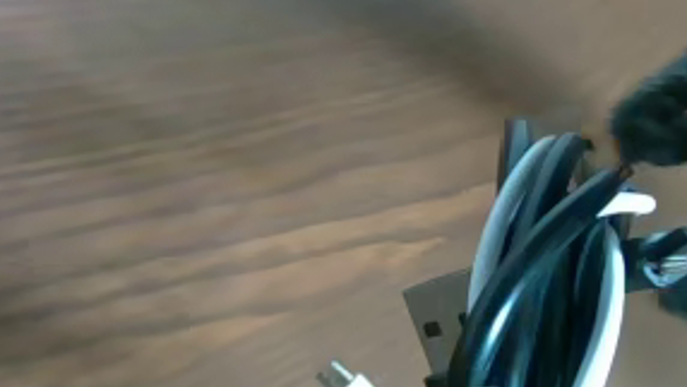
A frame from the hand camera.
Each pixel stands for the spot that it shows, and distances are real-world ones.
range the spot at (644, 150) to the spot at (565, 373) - 9.3 centimeters
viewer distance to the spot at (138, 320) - 30.9 centimeters
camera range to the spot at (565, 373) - 9.0 centimeters
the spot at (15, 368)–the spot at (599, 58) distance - 44.9 centimeters
